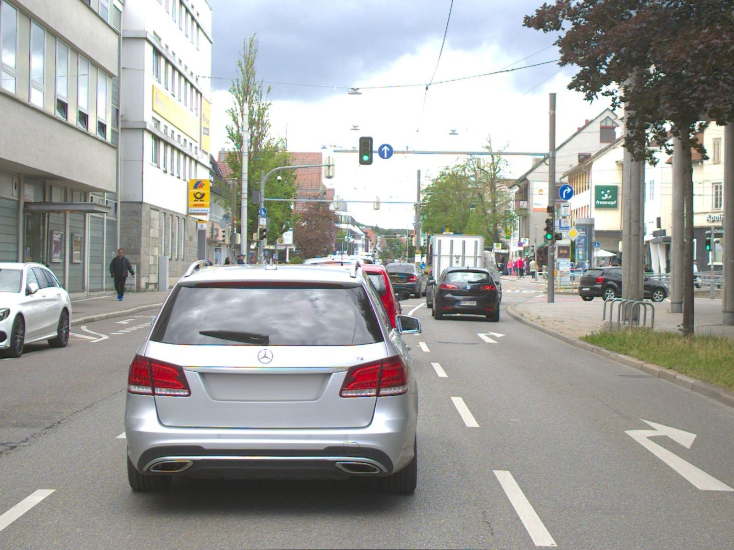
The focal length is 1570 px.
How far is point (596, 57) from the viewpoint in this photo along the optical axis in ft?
89.8

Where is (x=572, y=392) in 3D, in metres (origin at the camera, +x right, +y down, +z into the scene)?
(2.47, 1.40, 18.95)

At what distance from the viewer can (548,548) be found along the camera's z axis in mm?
8430

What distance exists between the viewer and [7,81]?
37691 mm

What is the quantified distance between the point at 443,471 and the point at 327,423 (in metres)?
2.70

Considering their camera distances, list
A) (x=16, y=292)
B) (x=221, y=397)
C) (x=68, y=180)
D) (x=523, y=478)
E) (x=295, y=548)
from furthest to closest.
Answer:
(x=68, y=180), (x=16, y=292), (x=523, y=478), (x=221, y=397), (x=295, y=548)

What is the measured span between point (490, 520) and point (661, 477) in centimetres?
268

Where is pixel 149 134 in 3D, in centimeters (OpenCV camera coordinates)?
(-853, -548, 6149)

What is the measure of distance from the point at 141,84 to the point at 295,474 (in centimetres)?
5392

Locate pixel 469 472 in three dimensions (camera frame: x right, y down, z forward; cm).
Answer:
(74, 141, 1131)

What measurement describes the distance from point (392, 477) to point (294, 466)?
0.57m

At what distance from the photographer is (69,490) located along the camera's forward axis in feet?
33.9

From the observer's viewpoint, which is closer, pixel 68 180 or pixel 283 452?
pixel 283 452

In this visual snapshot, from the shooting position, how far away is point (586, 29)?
29390mm

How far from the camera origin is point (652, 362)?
2370 centimetres

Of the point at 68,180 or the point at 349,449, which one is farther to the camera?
the point at 68,180

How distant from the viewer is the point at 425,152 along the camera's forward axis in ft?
192

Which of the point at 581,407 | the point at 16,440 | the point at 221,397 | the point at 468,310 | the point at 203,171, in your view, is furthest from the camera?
the point at 203,171

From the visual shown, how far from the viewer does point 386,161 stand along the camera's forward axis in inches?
2295

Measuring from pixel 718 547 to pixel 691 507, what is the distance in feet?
4.67

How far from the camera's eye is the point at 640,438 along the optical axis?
1413 centimetres

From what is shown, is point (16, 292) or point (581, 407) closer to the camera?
point (581, 407)

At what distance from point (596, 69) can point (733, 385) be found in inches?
446
